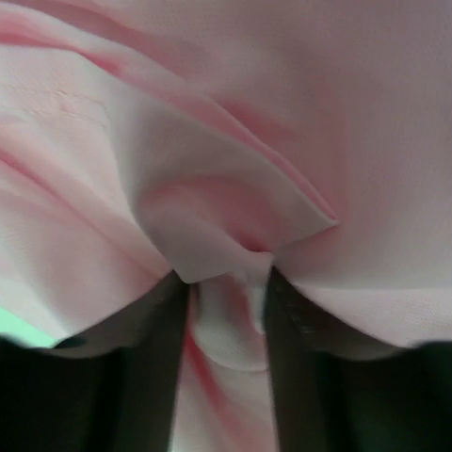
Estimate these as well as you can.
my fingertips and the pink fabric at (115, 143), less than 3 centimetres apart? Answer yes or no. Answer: No.
